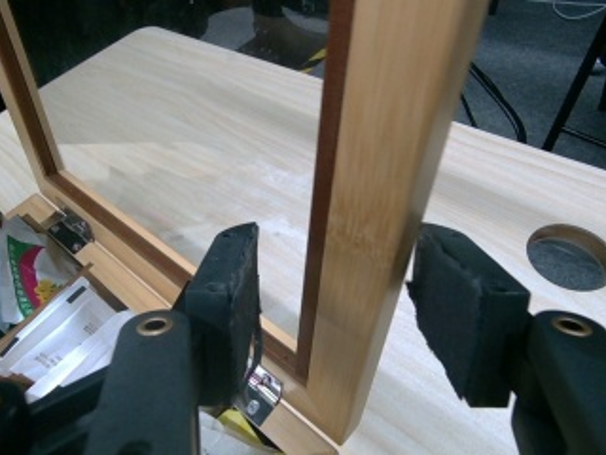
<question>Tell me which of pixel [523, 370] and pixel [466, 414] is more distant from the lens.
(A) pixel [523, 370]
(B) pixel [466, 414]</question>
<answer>B</answer>
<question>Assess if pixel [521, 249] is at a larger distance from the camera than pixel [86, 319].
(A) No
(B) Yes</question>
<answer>B</answer>
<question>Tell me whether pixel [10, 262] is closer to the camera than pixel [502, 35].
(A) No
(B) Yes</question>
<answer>B</answer>
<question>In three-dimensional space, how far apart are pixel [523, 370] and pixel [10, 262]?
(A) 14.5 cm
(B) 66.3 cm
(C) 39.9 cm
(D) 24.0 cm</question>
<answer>D</answer>
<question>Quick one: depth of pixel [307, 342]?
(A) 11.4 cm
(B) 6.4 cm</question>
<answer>A</answer>
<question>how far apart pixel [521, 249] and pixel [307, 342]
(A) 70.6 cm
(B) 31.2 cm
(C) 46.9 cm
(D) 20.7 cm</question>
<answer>D</answer>
